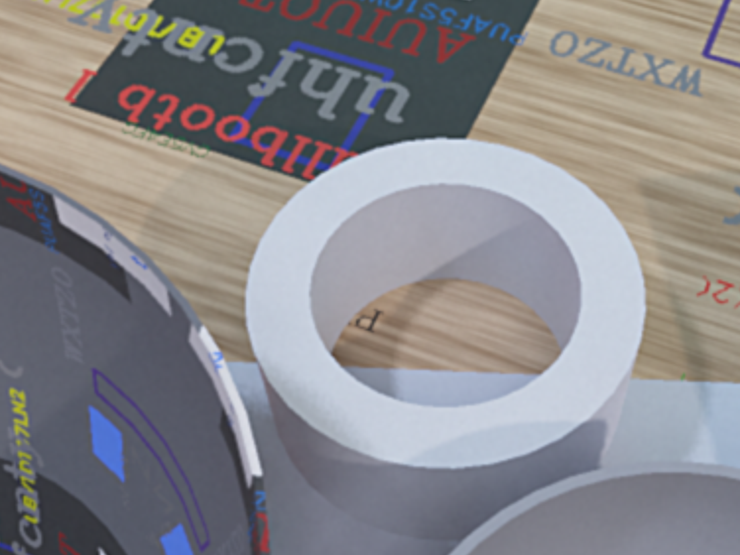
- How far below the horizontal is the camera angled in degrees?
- roughly 54 degrees
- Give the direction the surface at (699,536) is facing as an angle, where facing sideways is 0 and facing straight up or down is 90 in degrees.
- roughly 18 degrees
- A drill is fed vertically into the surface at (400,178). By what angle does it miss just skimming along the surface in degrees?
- roughly 89 degrees
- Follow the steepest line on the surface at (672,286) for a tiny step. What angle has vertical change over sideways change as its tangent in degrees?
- roughly 0 degrees
